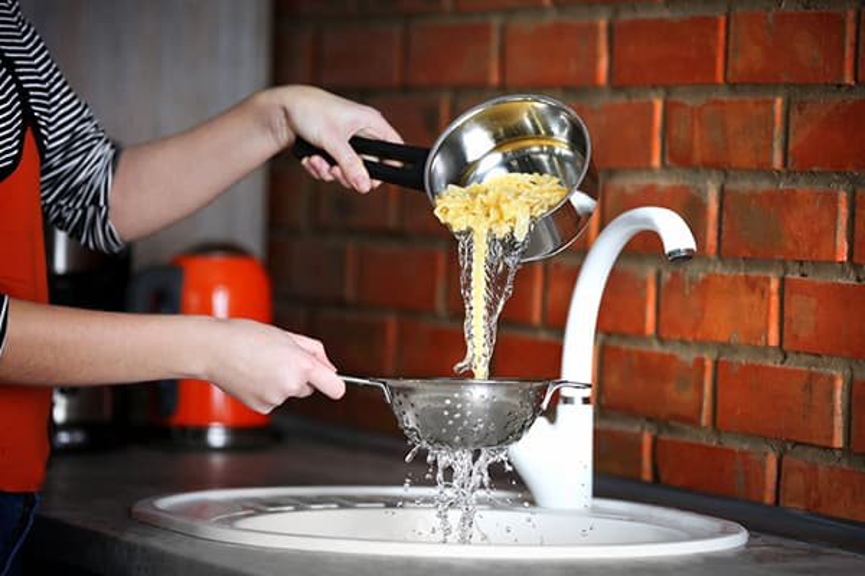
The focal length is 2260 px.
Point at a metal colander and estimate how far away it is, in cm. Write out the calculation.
Pixel: (464, 408)
Edges: (340, 376), (586, 388)
Apparent span = √((586 - 340)² + (388 - 376)²) = 246 px
Actual span ≈ 25.8 cm
Distance = focal length × actual span / apparent span = 2260 × 25.8 / 246 = 237.0 cm
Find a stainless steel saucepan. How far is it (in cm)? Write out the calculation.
Pixel: (498, 154)
Edges: (299, 140), (596, 174)
Apparent span = √((596 - 299)² + (174 - 140)²) = 299 px
Actual span ≈ 33.5 cm
Distance = focal length × actual span / apparent span = 2260 × 33.5 / 299 = 253.2 cm
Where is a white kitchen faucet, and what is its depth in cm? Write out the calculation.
Pixel: (573, 414)
Edges: (538, 503), (648, 206)
Apparent span = √((648 - 538)² + (503 - 206)²) = 317 px
Actual span ≈ 36.0 cm
Distance = focal length × actual span / apparent span = 2260 × 36.0 / 317 = 256.7 cm
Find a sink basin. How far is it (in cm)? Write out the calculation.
Pixel: (423, 530)
Edges: (133, 513), (747, 539)
Apparent span = √((747 - 133)² + (539 - 513)²) = 615 px
Actual span ≈ 69.0 cm
Distance = focal length × actual span / apparent span = 2260 × 69.0 / 615 = 253.6 cm
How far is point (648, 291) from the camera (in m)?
2.763
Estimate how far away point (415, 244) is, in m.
3.146
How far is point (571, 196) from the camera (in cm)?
246.6
